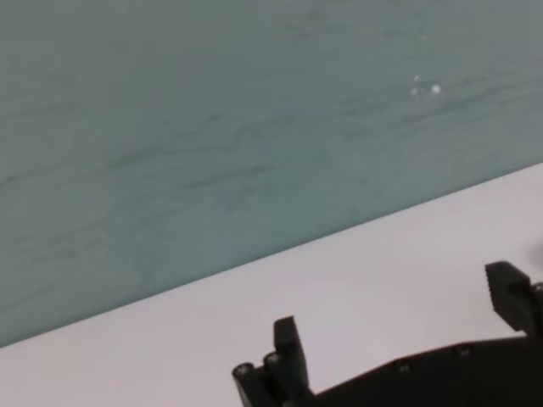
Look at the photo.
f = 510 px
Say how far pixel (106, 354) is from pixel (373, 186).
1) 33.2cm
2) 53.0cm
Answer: 1) 33.2cm
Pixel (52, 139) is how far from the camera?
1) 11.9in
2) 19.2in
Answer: 2) 19.2in
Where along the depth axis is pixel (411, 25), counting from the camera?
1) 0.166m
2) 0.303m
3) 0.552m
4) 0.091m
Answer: 3) 0.552m
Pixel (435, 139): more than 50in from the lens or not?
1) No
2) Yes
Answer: 1) No
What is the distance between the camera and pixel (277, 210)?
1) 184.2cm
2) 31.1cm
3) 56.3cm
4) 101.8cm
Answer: 3) 56.3cm
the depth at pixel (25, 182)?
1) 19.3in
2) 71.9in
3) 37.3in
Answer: 1) 19.3in
